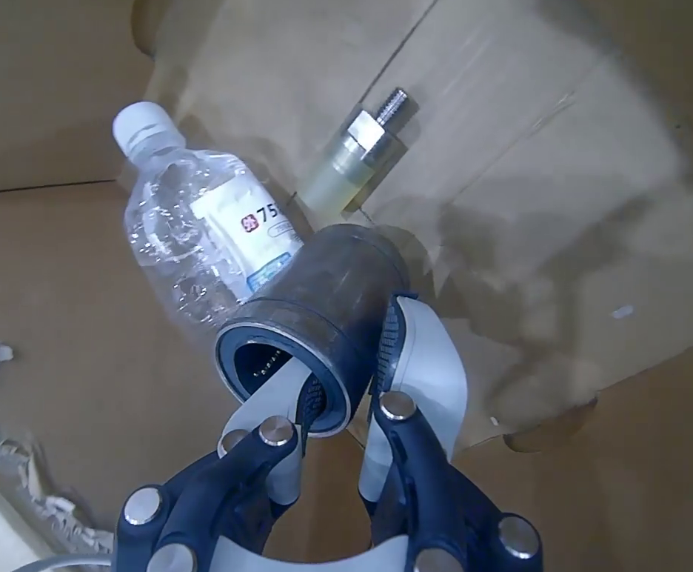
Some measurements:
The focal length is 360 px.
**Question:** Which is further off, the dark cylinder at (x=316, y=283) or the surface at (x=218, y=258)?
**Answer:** The surface at (x=218, y=258)

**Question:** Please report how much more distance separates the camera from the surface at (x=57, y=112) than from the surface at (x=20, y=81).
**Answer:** 2.7 cm

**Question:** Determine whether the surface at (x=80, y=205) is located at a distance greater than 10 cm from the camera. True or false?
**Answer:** True

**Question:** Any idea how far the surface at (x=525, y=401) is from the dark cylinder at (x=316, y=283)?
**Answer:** 13.1 cm

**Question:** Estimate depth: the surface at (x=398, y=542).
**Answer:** 6.2 cm

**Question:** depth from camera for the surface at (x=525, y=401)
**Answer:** 18.9 cm

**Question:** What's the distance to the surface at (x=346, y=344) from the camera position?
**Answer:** 12.0 cm

